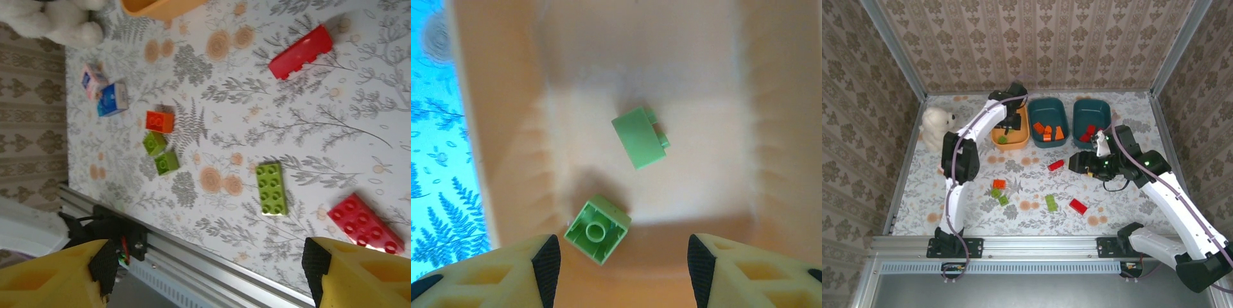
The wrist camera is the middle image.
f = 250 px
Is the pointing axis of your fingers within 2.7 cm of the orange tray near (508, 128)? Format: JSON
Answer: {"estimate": false}
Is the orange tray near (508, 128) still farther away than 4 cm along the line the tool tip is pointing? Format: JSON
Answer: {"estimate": true}
